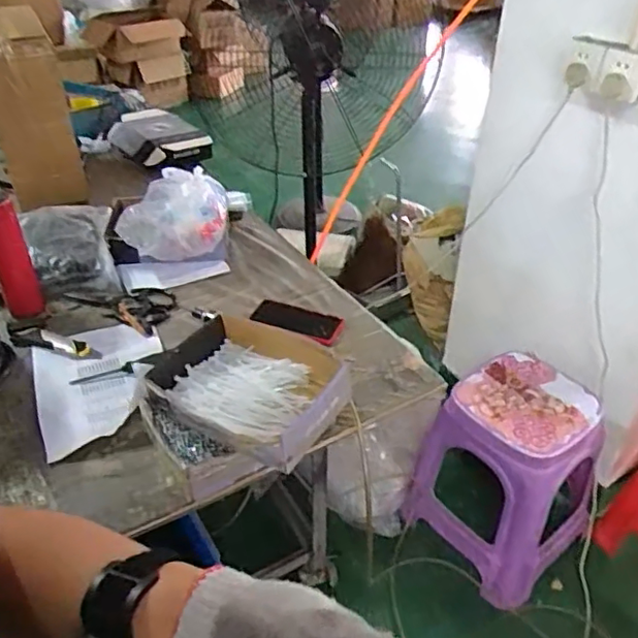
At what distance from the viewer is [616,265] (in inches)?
59.65

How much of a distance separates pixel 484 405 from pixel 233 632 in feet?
3.880

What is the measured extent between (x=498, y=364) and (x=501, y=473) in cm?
26.5

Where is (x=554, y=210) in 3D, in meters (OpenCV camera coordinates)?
(0.584, -0.270, 1.515)

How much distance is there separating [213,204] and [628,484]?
123.5cm

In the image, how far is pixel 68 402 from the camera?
0.968 m

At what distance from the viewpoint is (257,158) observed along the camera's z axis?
5.627 ft

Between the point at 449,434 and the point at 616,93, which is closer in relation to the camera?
the point at 616,93

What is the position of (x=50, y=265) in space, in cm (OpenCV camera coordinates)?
(-51.0, -10.1, 116.0)

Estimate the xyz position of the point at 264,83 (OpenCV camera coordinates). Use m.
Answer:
(-0.138, -0.603, 1.562)

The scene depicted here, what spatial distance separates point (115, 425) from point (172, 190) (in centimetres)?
50.9

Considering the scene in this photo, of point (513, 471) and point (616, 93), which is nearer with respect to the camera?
point (616, 93)

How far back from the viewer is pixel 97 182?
5.070 ft

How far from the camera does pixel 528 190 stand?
151.0 centimetres

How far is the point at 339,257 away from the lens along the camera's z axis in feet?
8.383

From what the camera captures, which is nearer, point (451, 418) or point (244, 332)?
point (244, 332)

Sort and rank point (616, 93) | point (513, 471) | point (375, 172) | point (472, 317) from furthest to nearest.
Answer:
point (375, 172) > point (472, 317) > point (513, 471) > point (616, 93)

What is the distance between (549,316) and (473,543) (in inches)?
25.83

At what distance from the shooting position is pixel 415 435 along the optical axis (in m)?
1.590

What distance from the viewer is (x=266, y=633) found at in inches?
10.31

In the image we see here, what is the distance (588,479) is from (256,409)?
3.160 ft

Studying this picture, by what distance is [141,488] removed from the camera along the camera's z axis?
0.847 metres

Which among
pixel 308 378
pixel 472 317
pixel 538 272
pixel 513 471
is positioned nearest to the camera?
pixel 308 378
